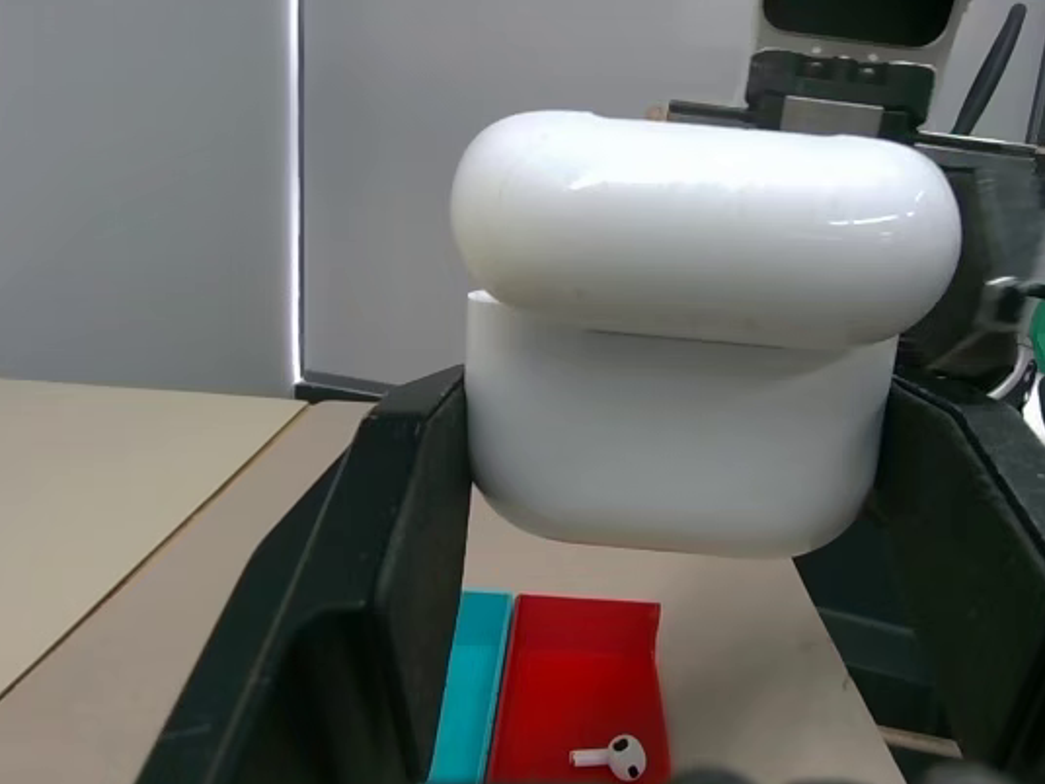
Could you tell me whether the white case @ (679, 328) would fit into a gap 100 millimeters wide? True or false? Answer: True
